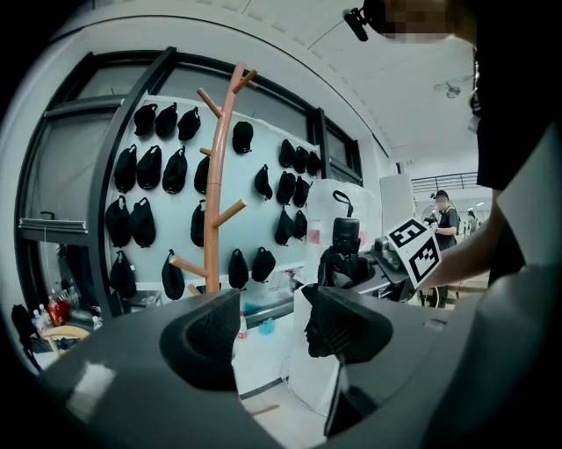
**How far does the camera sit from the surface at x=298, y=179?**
1137 mm.

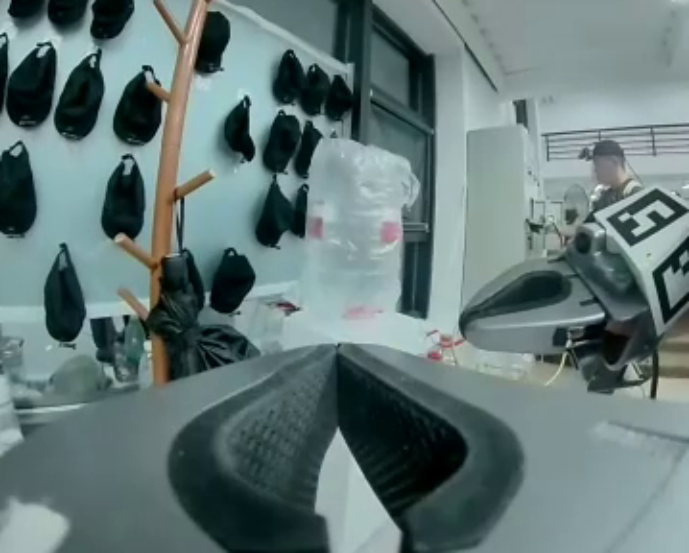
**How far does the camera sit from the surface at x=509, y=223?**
1828 mm.

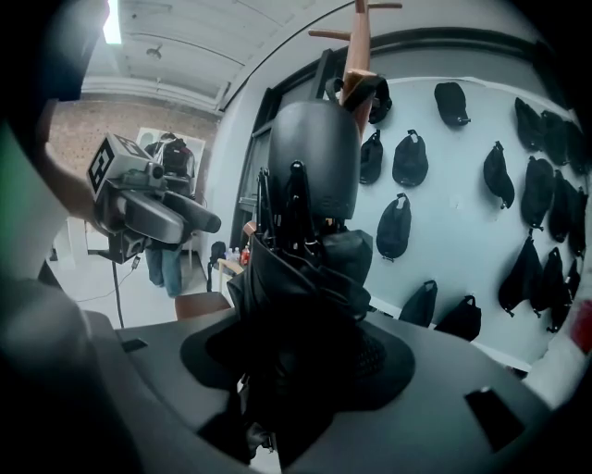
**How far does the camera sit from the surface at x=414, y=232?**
477 mm.

